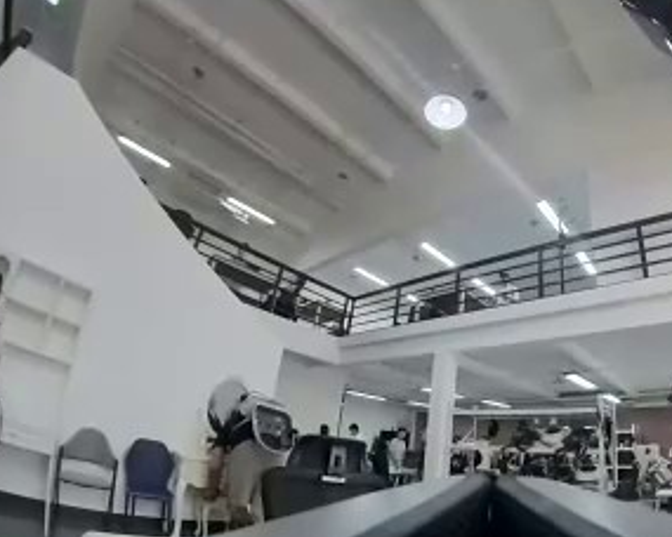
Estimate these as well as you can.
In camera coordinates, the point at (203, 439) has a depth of 3.35 m.
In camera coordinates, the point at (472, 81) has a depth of 4.05 m.
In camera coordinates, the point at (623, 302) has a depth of 2.54 m.
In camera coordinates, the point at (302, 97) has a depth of 4.92 m.
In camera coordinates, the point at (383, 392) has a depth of 5.88 m.
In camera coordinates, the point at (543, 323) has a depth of 3.09 m.
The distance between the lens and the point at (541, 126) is 3.96 m.
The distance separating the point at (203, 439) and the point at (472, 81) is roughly 4.97 m.
